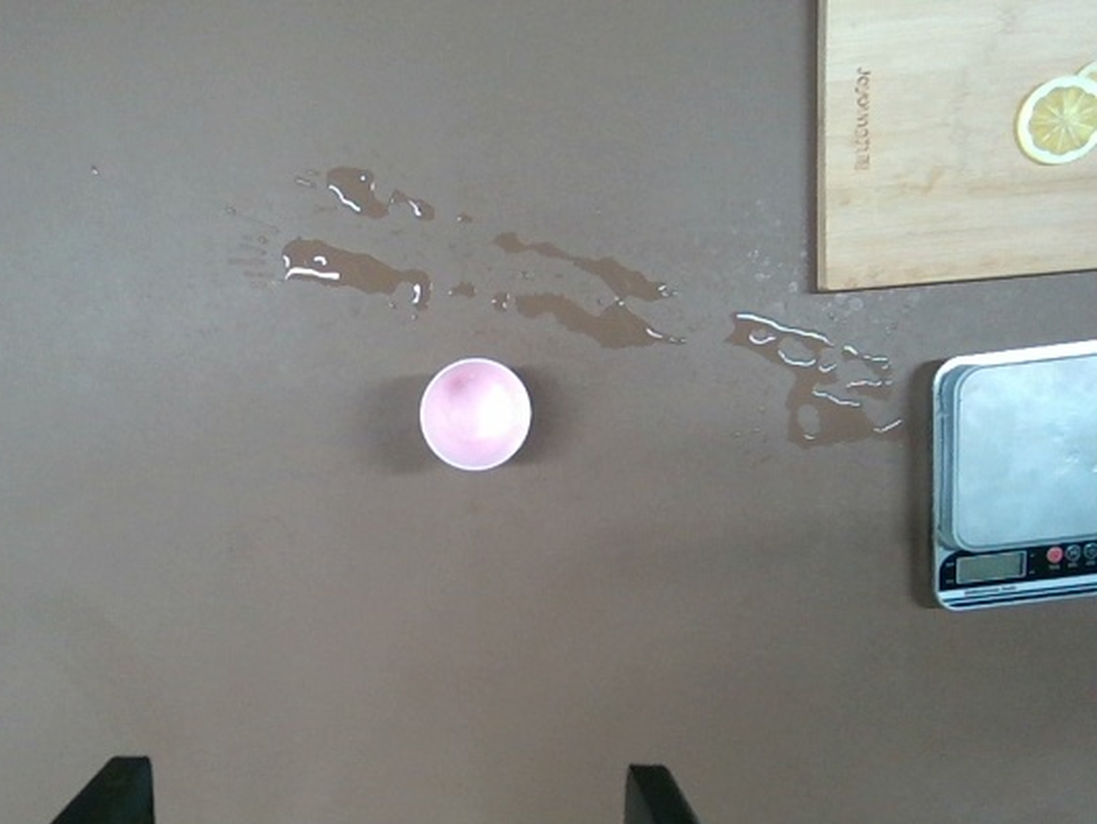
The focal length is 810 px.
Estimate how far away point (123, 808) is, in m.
0.135
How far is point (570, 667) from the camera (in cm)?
68.2
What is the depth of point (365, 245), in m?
0.616
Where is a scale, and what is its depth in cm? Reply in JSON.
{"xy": [1011, 413], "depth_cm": 59.7}
